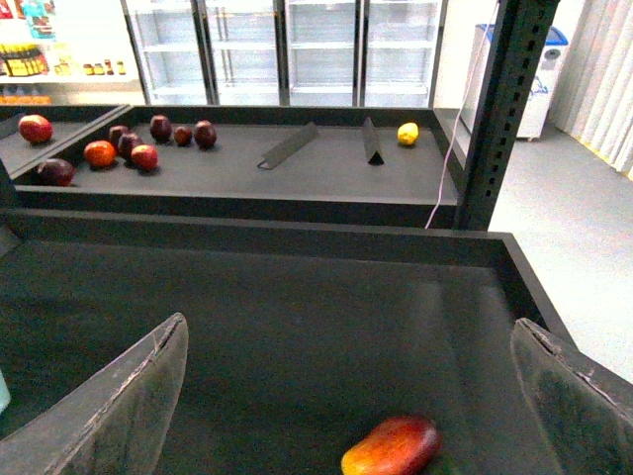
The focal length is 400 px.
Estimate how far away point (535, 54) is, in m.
0.603
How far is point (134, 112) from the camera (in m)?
1.512
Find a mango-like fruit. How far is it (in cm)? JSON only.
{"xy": [391, 448], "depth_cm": 43.8}
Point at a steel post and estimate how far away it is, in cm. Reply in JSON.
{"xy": [504, 110], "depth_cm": 65.3}
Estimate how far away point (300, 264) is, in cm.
79.9
